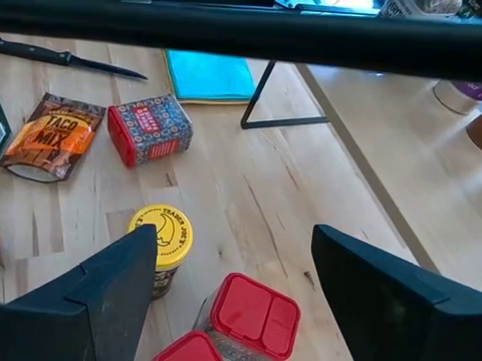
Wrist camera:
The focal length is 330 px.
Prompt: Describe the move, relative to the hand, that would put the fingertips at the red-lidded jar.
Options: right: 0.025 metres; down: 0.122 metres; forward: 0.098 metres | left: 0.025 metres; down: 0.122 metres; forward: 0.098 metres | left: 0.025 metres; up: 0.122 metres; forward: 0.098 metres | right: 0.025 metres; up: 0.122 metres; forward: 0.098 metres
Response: right: 0.025 metres; down: 0.122 metres; forward: 0.098 metres

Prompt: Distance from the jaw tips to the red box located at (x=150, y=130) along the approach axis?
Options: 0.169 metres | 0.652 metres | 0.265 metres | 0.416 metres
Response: 0.265 metres

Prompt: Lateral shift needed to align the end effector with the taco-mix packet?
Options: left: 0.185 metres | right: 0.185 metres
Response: left: 0.185 metres

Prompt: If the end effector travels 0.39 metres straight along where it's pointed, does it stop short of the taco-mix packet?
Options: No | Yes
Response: No

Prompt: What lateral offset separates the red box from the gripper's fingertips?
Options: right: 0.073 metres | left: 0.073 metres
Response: left: 0.073 metres

